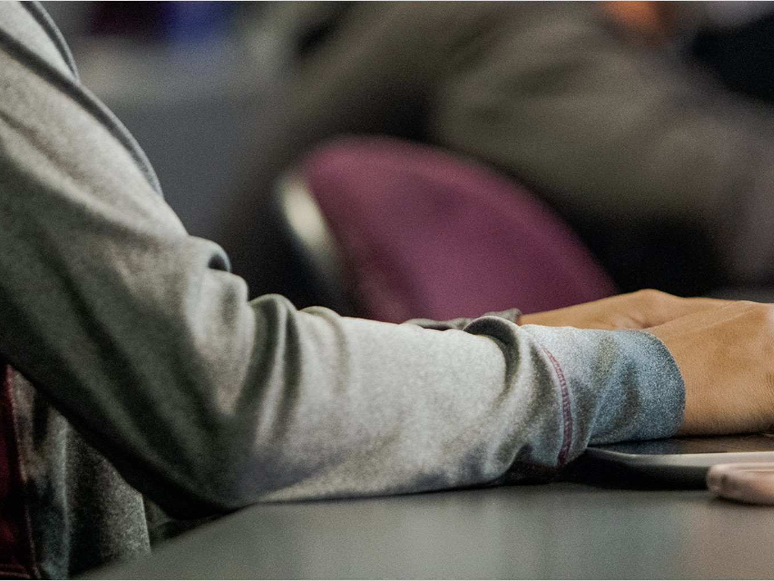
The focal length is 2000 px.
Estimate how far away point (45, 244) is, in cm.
63.5
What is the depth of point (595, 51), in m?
2.06
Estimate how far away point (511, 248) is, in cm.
150.7
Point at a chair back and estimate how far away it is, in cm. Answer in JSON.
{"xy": [433, 234], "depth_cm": 143.9}
